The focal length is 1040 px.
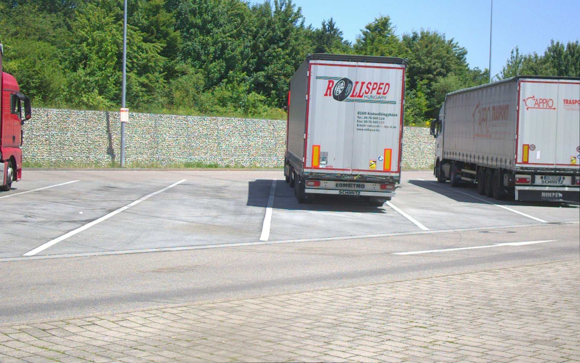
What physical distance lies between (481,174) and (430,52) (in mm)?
30695

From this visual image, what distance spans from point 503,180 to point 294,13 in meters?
29.0

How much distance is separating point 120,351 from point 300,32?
5473 cm

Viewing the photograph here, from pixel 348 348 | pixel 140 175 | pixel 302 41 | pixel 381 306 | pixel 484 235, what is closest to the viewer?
pixel 348 348

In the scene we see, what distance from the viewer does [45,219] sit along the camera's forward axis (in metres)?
21.3

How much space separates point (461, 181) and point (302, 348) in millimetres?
36136

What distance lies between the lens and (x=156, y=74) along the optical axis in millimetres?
52753

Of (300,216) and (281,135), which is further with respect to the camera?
(281,135)

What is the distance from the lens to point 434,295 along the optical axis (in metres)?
10.5

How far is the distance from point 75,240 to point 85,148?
30.0 metres

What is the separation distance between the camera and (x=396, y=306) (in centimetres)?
986

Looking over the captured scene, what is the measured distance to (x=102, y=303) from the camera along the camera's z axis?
10255mm

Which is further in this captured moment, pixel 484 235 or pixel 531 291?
pixel 484 235

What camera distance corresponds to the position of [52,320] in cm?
923

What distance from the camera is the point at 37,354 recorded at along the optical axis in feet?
23.5

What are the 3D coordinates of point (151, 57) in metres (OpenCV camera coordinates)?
(-7.02, -6.13, 53.22)

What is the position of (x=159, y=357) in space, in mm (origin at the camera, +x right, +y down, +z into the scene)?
(-894, 1233, 7164)

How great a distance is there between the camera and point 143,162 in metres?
49.0

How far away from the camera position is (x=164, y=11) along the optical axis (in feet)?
183

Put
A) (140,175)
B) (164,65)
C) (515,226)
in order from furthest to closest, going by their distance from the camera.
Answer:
1. (164,65)
2. (140,175)
3. (515,226)

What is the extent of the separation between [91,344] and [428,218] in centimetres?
1879

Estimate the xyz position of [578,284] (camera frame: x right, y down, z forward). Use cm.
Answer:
(330, 120, 1176)

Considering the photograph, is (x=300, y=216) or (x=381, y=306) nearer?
(x=381, y=306)
